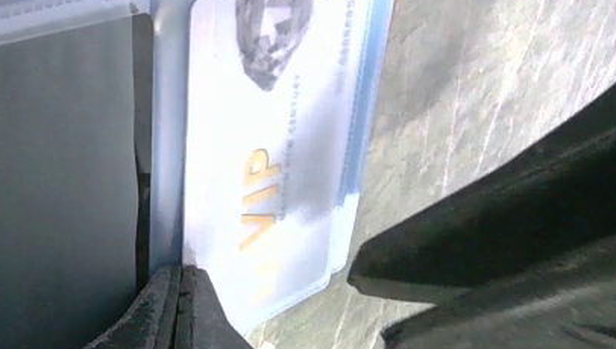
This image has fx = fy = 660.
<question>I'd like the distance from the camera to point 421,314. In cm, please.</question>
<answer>Estimated at 13.4 centimeters.</answer>
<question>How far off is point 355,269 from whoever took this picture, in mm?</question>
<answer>160 millimeters or so.</answer>
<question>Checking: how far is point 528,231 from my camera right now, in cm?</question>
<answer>Close to 16.0 centimeters.</answer>
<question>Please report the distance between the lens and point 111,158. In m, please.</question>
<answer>Its depth is about 0.110 meters.</answer>
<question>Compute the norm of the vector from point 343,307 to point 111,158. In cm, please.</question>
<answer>About 14.7 centimeters apart.</answer>
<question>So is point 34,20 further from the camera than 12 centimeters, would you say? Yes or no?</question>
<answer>No</answer>
